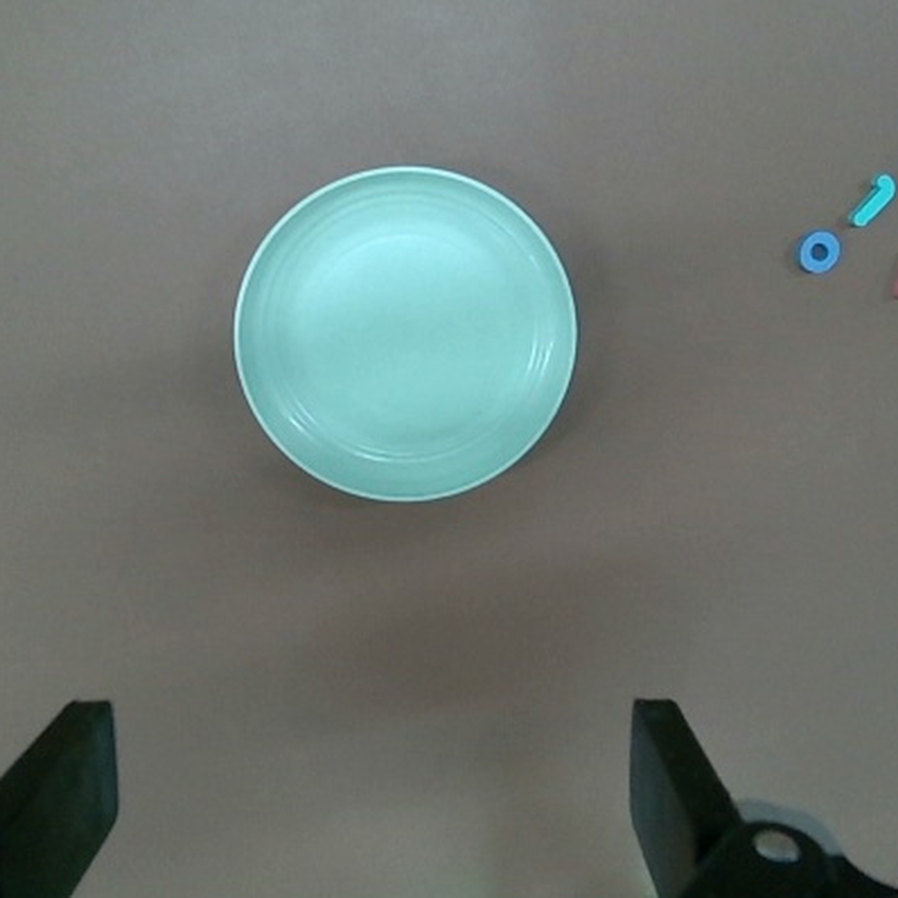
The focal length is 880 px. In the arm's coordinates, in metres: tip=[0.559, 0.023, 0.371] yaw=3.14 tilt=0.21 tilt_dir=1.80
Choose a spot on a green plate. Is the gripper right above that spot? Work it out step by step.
Green plate: at (407, 332)
Spot straight below the gripper: (381, 312)
Offset right in the image ≈ 0.015 m
Offset up in the image ≈ -0.014 m
Image right, in the arm's axes = (cos(yaw), sin(yaw)) = (cos(3.14), sin(3.14)) = (-1.000, 0.002)
Image up, in the arm's axes = (-sin(yaw), cos(yaw)) = (-0.002, -1.000)
Move = offset right · image right + offset up · image up = 0.015 · (-1.000, 0.002) + (-0.014) · (-0.002, -1.000) = (-0.015, 0.014) m
New position = tip + move = (0.559, 0.023) + (-0.015, 0.014) = (0.544, 0.037) m
Distance to move = √((-0.015)² + 0.014²) = 0.021 m
Lined up (within 0.02 m)? 0.021 ≥ 0.02, so no
